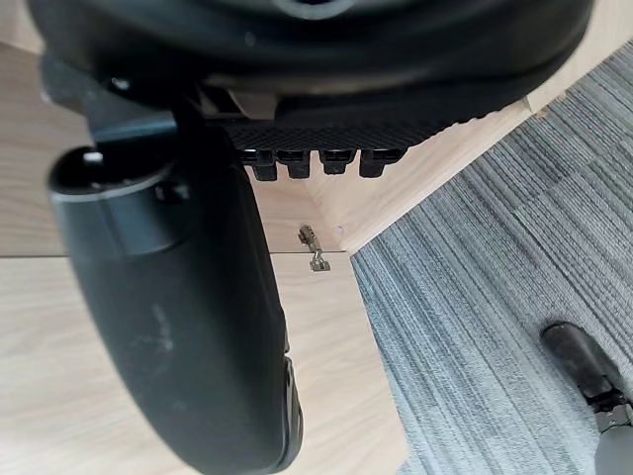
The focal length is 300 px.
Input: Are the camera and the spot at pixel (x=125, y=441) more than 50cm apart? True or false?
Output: false
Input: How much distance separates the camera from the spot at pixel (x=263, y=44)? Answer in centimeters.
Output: 4.4
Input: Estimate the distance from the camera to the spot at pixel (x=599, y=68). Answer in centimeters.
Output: 45.4
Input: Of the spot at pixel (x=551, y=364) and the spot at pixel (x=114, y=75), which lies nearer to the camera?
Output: spot at pixel (x=114, y=75)
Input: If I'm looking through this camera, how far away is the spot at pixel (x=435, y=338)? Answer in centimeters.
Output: 60.8
